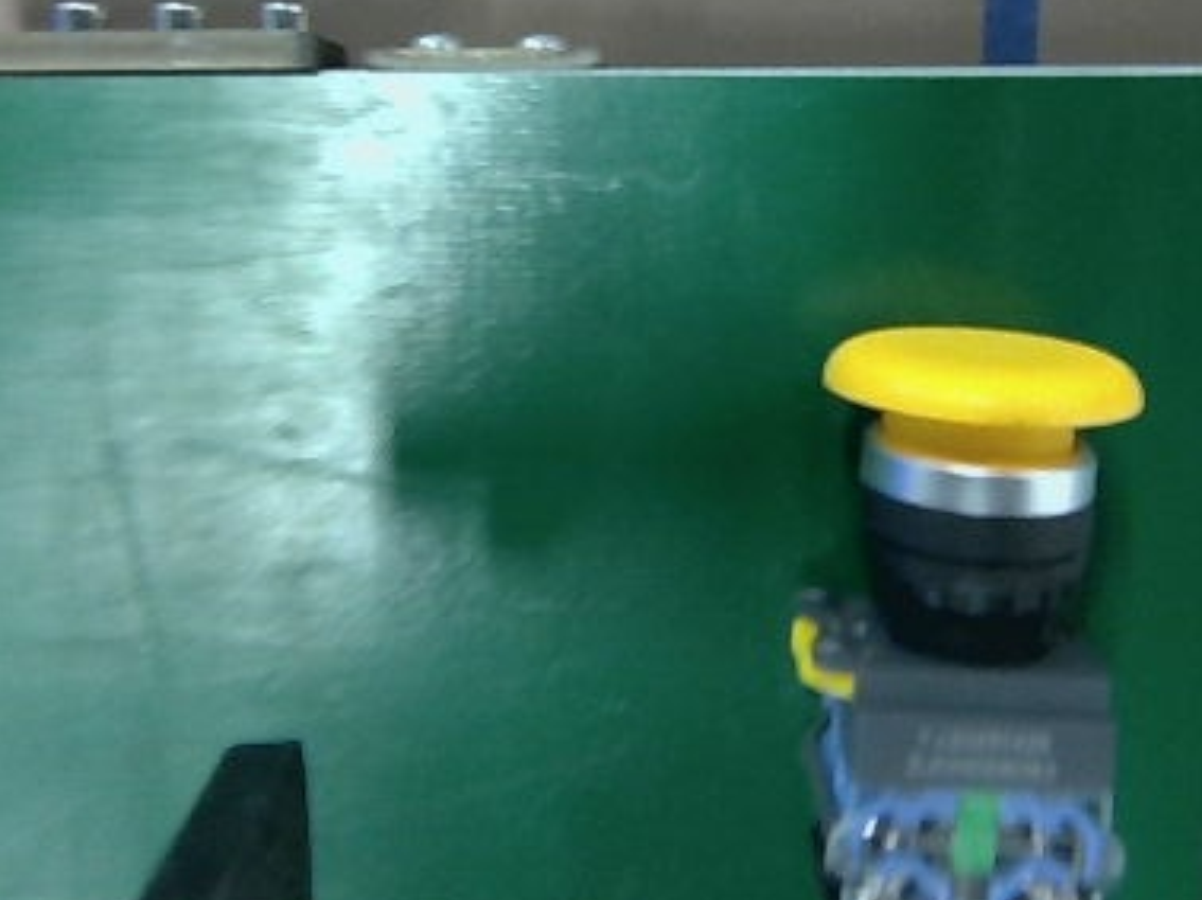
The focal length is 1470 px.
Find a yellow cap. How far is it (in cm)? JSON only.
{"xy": [961, 395], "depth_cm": 19.6}
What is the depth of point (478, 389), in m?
0.208
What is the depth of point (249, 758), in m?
0.140
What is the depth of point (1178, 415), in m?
0.210
